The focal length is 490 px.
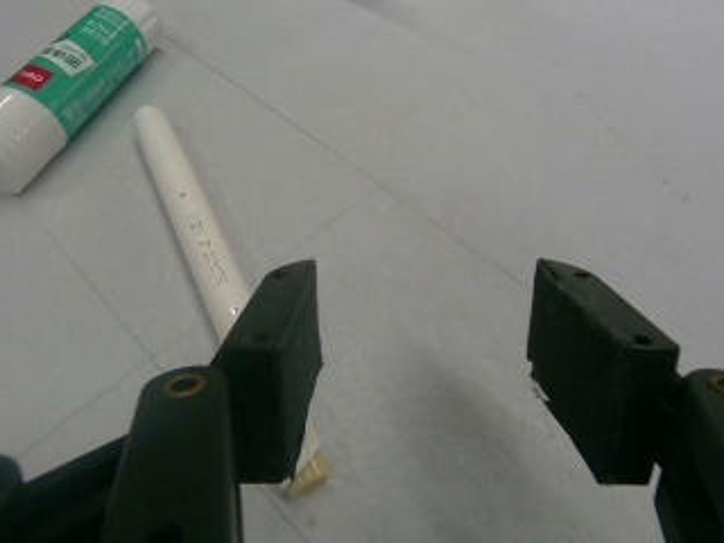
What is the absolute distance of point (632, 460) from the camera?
71 mm

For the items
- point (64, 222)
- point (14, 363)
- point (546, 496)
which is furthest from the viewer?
point (64, 222)

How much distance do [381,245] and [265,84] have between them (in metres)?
0.097

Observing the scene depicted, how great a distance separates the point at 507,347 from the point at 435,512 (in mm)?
49

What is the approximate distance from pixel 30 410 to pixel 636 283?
177 millimetres

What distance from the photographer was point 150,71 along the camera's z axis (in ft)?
0.703

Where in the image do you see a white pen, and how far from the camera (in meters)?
(184, 227), 0.151 meters

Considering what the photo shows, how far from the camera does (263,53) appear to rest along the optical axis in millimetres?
221

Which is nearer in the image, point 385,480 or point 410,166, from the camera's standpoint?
point 385,480

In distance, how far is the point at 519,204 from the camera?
16.9cm

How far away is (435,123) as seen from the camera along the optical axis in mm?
193

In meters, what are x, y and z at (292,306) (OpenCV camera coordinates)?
(-0.011, 0.006, 0.082)

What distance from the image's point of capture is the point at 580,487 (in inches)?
4.65

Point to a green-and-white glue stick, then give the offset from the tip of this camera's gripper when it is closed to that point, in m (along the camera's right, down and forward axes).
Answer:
(55,78), offset (-0.120, -0.074, 0.062)

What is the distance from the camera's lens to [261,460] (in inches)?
2.90

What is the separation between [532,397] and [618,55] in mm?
174

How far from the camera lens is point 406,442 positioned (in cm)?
12.5

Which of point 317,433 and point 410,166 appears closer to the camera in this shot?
point 317,433

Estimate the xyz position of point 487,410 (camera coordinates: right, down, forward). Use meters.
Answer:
(0.033, 0.037, 0.129)
